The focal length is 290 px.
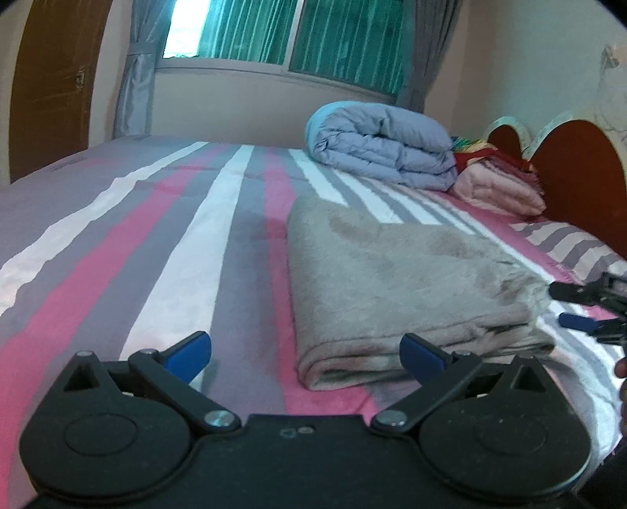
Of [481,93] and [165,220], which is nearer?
[165,220]

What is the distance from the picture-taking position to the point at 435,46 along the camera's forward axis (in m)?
1.399

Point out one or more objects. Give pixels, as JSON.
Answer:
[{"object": "pants", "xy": [406, 289]}]

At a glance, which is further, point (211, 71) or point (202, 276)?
point (211, 71)

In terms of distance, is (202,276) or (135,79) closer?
(202,276)

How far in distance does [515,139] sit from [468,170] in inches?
25.13

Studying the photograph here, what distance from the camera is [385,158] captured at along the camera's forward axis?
3.080 feet

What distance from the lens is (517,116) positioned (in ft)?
3.883

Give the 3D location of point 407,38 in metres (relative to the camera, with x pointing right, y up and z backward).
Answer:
(0.648, 1.467, -1.386)

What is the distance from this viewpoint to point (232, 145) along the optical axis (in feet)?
3.568

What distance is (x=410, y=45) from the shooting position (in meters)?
1.397

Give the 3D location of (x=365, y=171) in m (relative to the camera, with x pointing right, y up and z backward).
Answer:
(0.191, 0.310, -0.929)

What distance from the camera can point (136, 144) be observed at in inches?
35.11

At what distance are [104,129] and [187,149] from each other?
1058 millimetres

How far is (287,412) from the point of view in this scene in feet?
0.474

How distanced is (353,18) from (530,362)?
2.115 metres

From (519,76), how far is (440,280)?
179.3 cm

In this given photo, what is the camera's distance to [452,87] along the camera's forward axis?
1634mm
